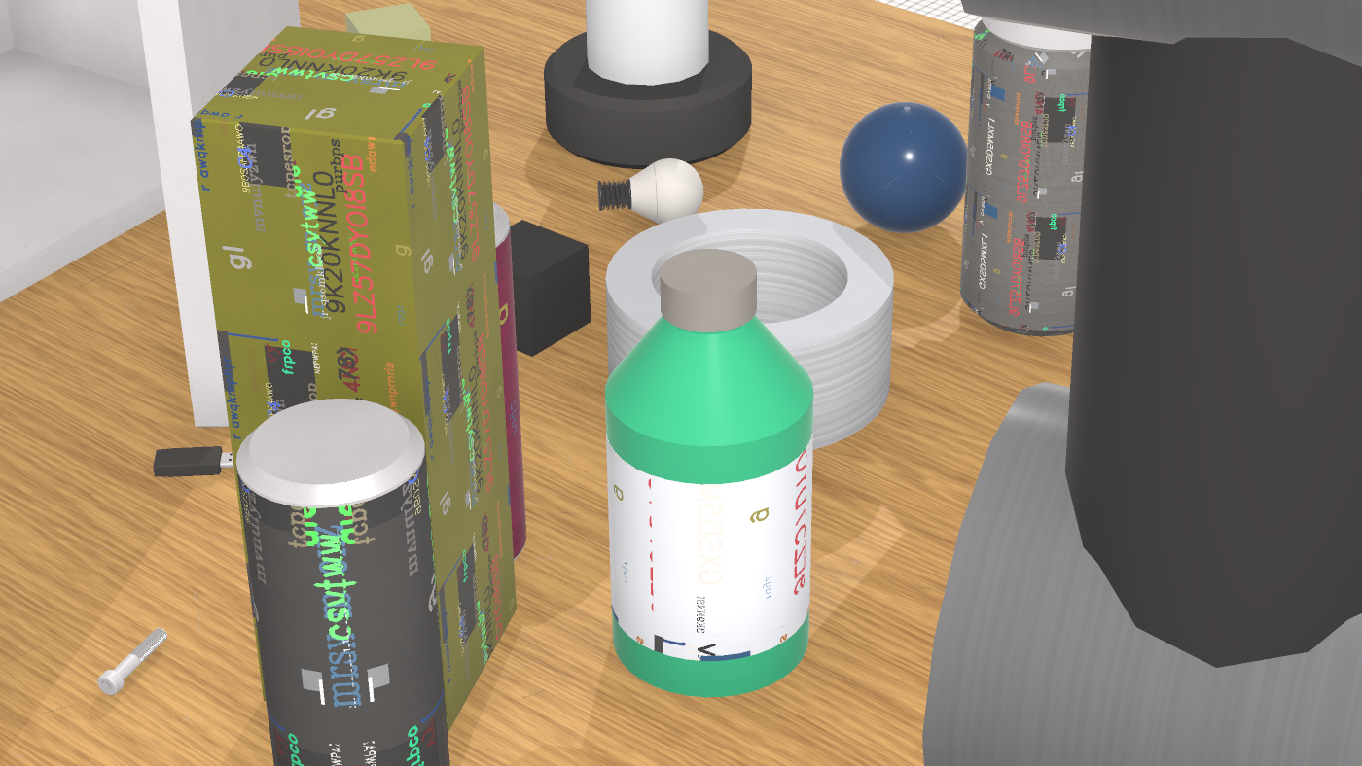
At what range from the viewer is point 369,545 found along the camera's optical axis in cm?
68.8

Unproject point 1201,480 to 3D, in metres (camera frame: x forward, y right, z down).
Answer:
(0.499, 0.105, 0.020)

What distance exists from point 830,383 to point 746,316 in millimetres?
167

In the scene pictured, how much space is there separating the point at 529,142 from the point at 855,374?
0.29m

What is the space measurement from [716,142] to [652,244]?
0.18 meters

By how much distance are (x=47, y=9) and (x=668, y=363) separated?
0.57 meters

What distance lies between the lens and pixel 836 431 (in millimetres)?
938

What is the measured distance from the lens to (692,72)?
1144 mm

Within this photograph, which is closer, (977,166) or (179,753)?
(179,753)

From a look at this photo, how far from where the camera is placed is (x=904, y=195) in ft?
3.45

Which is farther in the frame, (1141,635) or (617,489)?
(617,489)

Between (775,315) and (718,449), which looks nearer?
(718,449)

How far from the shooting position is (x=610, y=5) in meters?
1.12

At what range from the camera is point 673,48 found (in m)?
1.13

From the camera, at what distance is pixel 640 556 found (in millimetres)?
791

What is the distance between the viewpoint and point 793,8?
1.30 m

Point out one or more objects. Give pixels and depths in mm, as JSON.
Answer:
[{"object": "bottle", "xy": [709, 489], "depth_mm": 768}, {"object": "box", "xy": [371, 281], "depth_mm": 713}]

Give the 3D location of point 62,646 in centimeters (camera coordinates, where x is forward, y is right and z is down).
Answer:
(83.8, -20.9, 8.9)
